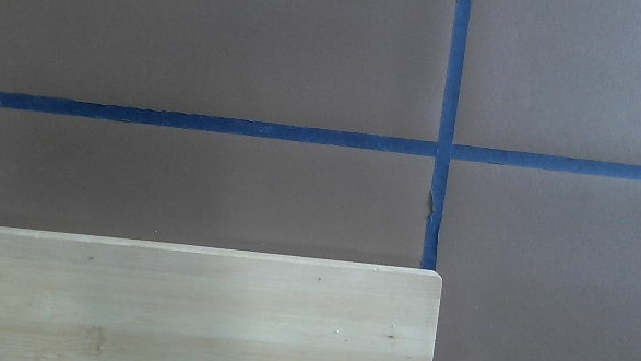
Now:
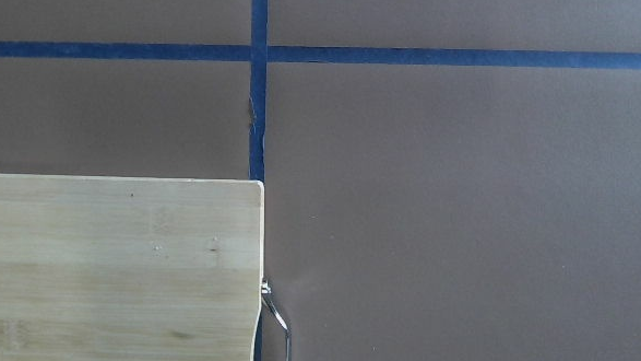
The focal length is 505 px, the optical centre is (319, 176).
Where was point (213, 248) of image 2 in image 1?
[391, 335]
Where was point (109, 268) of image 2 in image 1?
[288, 347]
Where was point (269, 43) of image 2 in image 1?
[454, 141]
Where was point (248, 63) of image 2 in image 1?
[432, 159]
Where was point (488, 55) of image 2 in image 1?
out of view
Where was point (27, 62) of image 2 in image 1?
[220, 138]
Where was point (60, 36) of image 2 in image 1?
[256, 115]
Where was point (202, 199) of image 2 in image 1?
[384, 287]
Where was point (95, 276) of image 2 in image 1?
[274, 354]
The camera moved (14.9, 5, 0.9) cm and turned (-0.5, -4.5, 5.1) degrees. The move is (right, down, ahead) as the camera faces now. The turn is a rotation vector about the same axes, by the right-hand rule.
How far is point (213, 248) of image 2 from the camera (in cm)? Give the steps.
In image 1: (391, 335)
Lens distortion: small
Corrected for the turn = (391, 335) rotated by (0.5, 4.5, -5.1) degrees = (446, 324)
Parallax in x = 446 - 213 = 233 px
Pixels from centre = 446 - 319 = 127 px
Depth = (focal length · move right - pixels from centre · move ahead) / parallax = (505 · 14.9 - 127 · 0.9) / 233 = (7524.5 - 114.3) / 233 = 7410.2 / 233 = 31.8 cm
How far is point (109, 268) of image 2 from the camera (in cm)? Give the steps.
In image 1: (288, 347)
Lens distortion: small
Corrected for the turn = (288, 347) rotated by (0.5, 4.5, -5.1) degrees = (343, 342)
Parallax in x = 343 - 109 = 234 px
Pixels from centre = 343 - 319 = 24 px
Depth = (focal length · move right - pixels from centre · move ahead) / parallax = (505 · 14.9 - 24 · 0.9) / 234 = (7524.5 - 21.6) / 234 = 7502.9 / 234 = 32.1 cm
